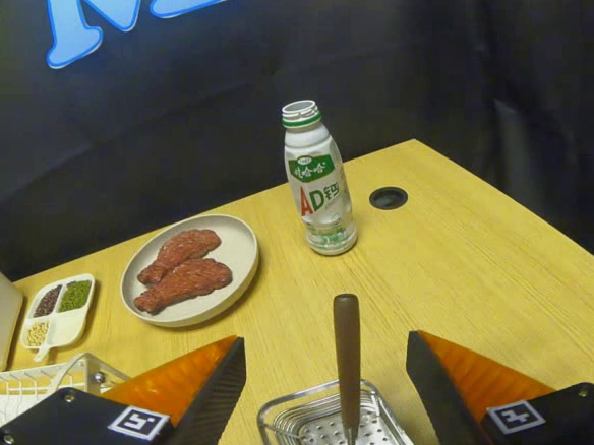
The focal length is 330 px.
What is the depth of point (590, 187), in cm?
50.6
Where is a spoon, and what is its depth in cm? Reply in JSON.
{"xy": [348, 400], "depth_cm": 14.4}
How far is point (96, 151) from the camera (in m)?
0.459
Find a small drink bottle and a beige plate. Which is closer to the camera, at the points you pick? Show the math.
Small drink bottle: pixel (318, 179), depth ~ 31.4 cm
Beige plate: pixel (235, 253), depth ~ 40.6 cm
Compare the depths: 31.4 < 40.6
Answer: small drink bottle
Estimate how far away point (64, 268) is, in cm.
46.8
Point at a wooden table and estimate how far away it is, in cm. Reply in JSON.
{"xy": [532, 299], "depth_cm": 26.9}
